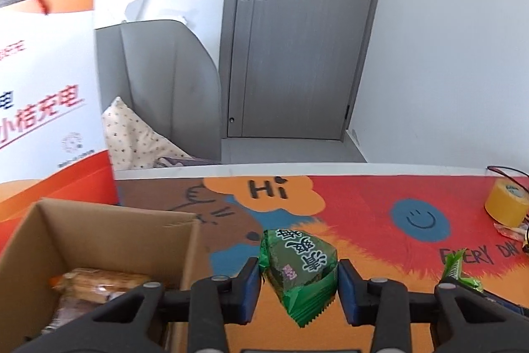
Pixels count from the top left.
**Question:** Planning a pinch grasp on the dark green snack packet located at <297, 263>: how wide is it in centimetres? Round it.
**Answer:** 3 cm

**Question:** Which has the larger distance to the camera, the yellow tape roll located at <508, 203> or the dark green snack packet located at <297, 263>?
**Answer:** the yellow tape roll

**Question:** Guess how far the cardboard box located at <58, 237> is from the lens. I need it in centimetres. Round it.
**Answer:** 21 cm

